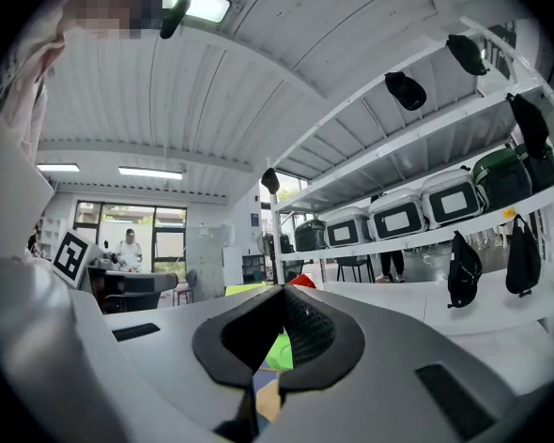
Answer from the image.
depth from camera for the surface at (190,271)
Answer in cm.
In camera coordinates, the surface at (190,271) has a depth of 296 centimetres.
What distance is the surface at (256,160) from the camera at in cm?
The surface at (256,160) is at a depth of 274 centimetres.
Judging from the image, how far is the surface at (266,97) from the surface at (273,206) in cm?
The distance of the surface at (266,97) from the surface at (273,206) is about 145 centimetres.
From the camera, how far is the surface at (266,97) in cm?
Relative to the camera, the surface at (266,97) sits at a depth of 143 centimetres.
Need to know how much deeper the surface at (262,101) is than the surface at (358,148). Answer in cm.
Along the optical axis, the surface at (262,101) is offset behind the surface at (358,148) by 39 centimetres.
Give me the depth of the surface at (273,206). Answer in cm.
By my estimate, the surface at (273,206) is 124 centimetres from the camera.
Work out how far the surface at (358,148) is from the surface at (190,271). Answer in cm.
The vector from the surface at (358,148) to the surface at (190,271) has a length of 381 centimetres.
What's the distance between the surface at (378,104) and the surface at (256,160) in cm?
Measured in 3D, the distance from the surface at (378,104) to the surface at (256,160) is 242 centimetres.
